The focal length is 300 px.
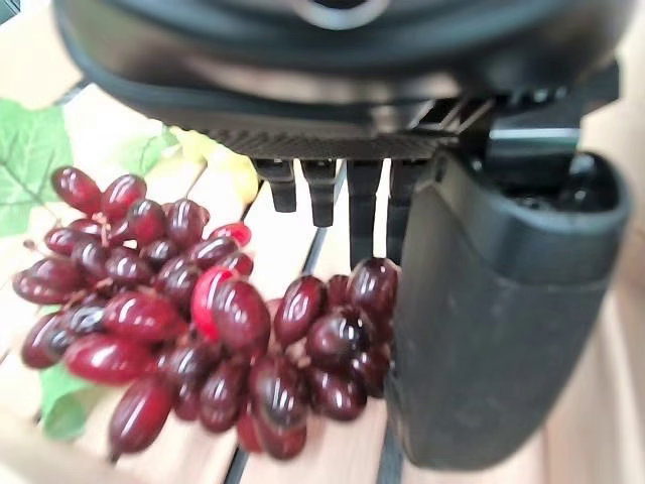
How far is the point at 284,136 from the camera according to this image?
0.070m

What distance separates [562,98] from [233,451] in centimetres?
18.3

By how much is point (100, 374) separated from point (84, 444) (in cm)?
7.8

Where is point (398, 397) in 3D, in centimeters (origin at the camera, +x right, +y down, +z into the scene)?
(1.6, 3.9, 8.2)

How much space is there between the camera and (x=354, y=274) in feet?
0.405

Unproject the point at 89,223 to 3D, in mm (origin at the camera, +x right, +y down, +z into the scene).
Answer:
(-150, -17, 183)

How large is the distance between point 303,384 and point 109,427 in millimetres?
75

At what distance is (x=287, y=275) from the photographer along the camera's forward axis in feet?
0.672

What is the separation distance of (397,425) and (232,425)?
0.221ft

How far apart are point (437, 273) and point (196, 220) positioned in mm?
172

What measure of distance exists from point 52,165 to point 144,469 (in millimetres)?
205

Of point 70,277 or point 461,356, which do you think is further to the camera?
point 70,277

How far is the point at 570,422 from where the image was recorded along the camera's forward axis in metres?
0.152

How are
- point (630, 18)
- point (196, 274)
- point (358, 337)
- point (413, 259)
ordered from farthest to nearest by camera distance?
1. point (196, 274)
2. point (358, 337)
3. point (413, 259)
4. point (630, 18)

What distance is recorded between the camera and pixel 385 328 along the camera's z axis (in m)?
0.115

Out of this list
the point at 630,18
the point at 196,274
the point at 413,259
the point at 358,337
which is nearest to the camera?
the point at 630,18

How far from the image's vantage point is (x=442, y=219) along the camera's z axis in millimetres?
62

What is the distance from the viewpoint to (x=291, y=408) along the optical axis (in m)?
0.110

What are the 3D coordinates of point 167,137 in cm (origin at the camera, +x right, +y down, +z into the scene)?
(-15.5, -10.3, 27.7)

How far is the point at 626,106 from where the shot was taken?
0.211 m

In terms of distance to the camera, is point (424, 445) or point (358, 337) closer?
point (424, 445)

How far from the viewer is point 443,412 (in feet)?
0.227
